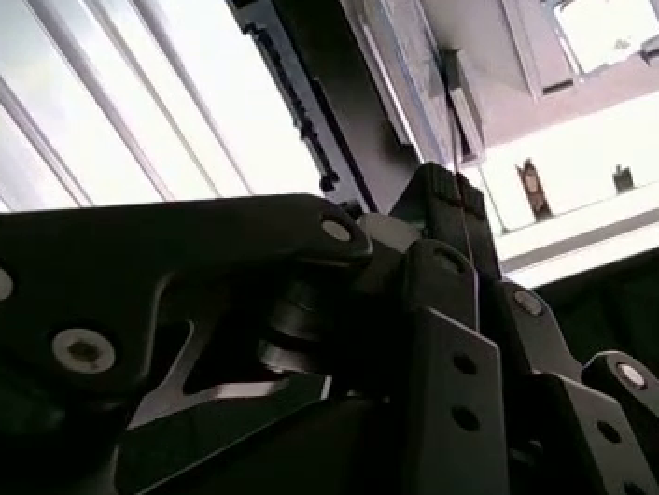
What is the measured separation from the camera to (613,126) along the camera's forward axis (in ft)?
1.049

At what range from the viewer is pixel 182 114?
1.098ft

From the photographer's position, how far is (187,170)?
0.350 meters

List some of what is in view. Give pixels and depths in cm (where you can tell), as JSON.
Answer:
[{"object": "disk", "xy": [378, 0]}, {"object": "ribbed metal worktop", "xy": [19, 43], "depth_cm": 32.3}]

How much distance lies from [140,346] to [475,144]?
22.2cm

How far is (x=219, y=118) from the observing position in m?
0.334

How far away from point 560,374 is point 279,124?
245 millimetres

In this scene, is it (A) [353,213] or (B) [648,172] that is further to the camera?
(B) [648,172]

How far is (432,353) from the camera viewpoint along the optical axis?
0.299ft

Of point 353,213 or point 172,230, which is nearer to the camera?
point 172,230

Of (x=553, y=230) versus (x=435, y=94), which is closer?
(x=435, y=94)

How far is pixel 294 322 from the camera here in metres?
0.110

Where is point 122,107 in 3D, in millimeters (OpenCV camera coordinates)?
(-90, -61, 335)

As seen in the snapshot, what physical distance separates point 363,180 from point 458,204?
37 mm

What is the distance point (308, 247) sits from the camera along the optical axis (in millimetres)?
106

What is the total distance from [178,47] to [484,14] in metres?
0.128

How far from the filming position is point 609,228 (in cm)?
34.9

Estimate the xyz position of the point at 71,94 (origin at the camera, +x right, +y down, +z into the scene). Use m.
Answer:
(-0.112, -0.067, 0.333)
